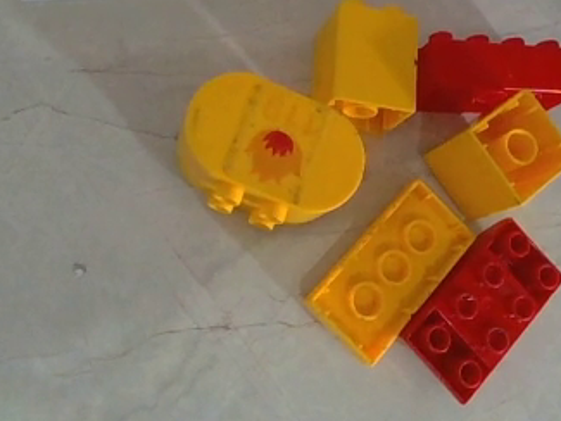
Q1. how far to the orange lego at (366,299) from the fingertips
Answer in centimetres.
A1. Roughly 15.4 centimetres.

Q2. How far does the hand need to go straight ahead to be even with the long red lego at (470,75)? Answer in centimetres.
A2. Roughly 17.1 centimetres.

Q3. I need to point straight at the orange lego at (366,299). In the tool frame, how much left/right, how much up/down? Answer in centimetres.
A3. Right by 2.7 centimetres and down by 8.8 centimetres.

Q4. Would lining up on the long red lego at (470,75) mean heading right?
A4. Yes.

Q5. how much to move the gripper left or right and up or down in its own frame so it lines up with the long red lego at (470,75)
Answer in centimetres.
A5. Right by 6.8 centimetres and down by 2.1 centimetres.

